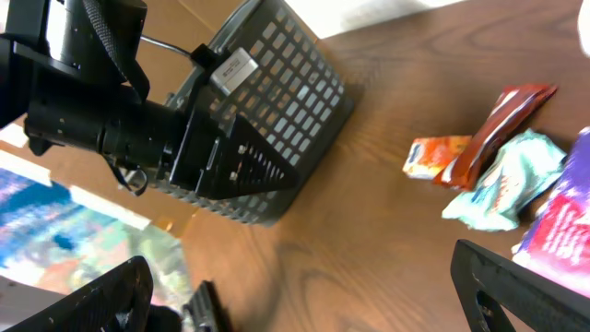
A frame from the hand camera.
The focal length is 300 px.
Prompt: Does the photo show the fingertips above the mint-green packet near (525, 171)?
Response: No.

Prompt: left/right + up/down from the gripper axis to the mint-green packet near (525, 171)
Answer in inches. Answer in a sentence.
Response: Aligning the claw with the mint-green packet near (525, 171) in the tool frame takes 8.4 in to the right and 1.9 in down.

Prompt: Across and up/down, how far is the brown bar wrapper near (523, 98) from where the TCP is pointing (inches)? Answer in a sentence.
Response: Jog 9.9 in to the right and 0.1 in up.

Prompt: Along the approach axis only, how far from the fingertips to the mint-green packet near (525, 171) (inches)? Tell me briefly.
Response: Roughly 6.9 in.

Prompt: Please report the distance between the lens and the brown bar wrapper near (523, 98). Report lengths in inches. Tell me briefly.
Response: Roughly 12.8 in from the viewpoint.

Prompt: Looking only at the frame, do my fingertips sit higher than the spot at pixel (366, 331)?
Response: Yes.

